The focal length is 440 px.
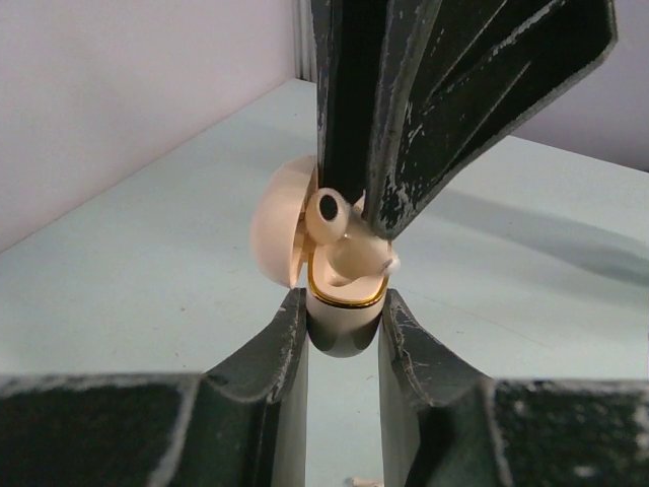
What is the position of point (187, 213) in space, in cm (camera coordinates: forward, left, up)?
(60.2, 18.4, 4.0)

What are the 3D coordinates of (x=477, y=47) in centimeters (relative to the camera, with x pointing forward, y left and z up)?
(10.3, -3.7, 4.8)

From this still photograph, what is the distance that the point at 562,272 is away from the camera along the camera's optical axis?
20.26 inches

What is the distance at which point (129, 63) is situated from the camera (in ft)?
2.029

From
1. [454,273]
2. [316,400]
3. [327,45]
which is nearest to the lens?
[327,45]

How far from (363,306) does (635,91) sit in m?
0.785

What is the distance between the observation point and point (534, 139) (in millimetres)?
796

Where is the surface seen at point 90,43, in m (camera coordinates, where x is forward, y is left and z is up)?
(0.566, 0.292, 0.252)

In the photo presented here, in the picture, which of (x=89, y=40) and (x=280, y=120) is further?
(x=280, y=120)

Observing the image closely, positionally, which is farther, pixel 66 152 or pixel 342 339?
pixel 66 152

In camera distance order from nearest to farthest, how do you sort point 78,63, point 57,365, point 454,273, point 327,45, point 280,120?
point 327,45 < point 57,365 < point 454,273 < point 78,63 < point 280,120

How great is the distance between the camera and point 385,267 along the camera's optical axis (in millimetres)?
124

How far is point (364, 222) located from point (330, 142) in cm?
2.5

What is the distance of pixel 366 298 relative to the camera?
116mm

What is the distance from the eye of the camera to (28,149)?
21.50 inches

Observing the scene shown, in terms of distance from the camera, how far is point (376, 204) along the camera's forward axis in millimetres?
113

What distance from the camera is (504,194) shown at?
63.1 cm

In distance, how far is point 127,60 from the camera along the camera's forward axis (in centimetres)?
61.5

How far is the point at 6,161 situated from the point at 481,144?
586 millimetres

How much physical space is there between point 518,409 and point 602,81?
32.78 inches

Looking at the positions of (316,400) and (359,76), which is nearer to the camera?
(359,76)

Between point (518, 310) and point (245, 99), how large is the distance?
630 millimetres

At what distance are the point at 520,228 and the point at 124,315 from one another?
0.498 meters
